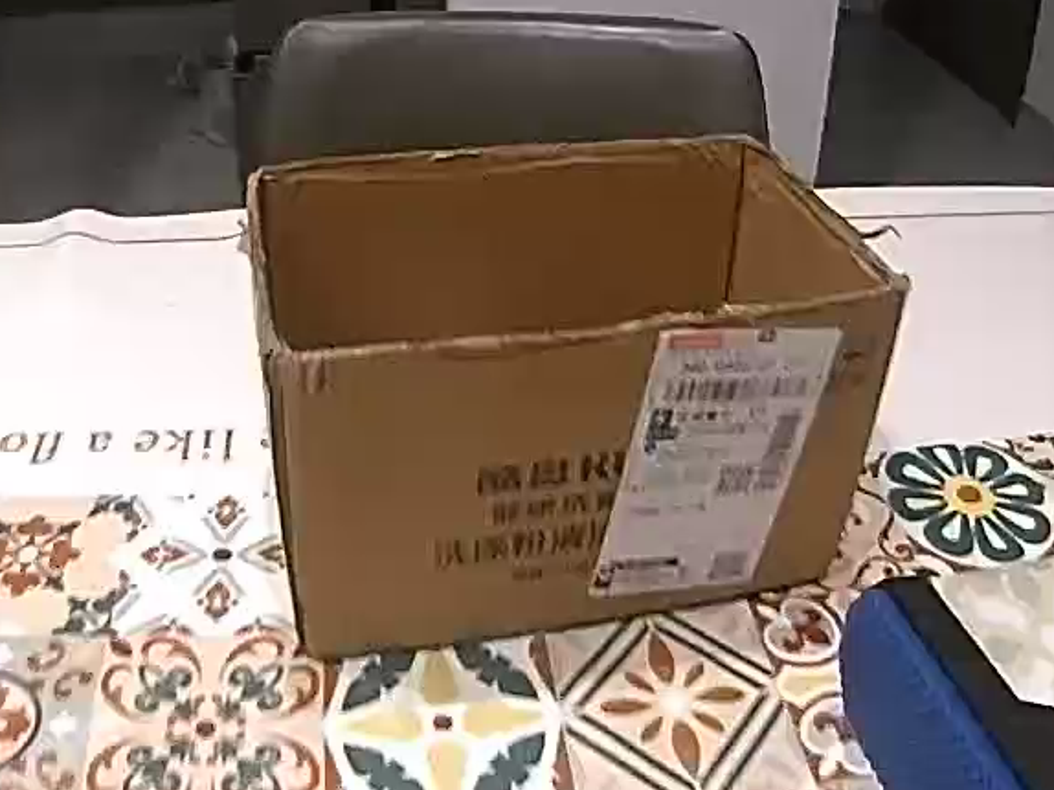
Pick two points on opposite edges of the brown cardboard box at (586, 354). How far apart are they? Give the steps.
Physical size ≈ 20.2 cm
Edge pixels: (562, 148), (617, 613)
Size in pixels = sqrt((617 - 562)^2 + (613 - 148)^2) = 468 px
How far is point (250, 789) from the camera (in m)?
0.378
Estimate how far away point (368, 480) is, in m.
0.382
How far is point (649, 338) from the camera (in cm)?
37.2
